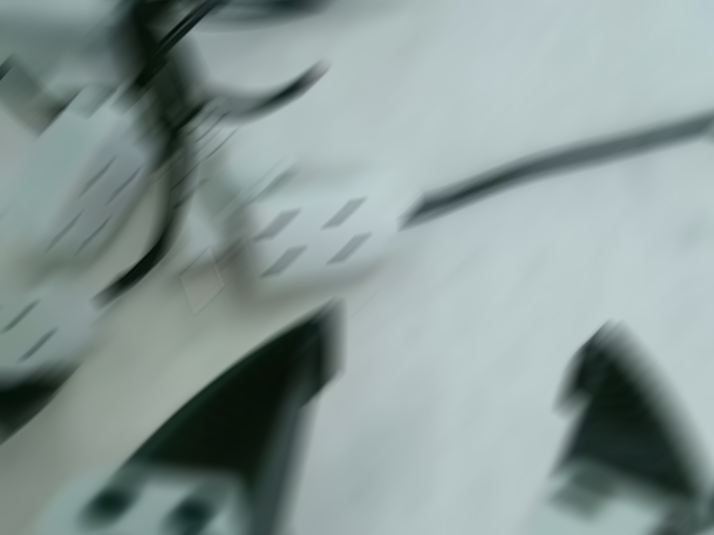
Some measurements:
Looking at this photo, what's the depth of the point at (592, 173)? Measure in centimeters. 18.5 cm
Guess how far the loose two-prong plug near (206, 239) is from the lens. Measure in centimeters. 18.3 cm
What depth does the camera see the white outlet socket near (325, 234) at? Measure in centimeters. 16.3 cm
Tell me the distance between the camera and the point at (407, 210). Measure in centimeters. 17.6 cm
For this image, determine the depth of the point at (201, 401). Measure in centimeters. 9.7 cm
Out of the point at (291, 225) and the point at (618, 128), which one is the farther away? The point at (618, 128)
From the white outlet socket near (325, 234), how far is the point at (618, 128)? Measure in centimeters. 11.5 cm
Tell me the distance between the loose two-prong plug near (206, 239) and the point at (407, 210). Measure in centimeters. 7.3 cm
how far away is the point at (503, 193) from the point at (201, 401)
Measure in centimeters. 13.2 cm
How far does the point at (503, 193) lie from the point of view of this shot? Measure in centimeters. 18.6 cm
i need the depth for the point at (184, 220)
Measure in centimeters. 18.3 cm
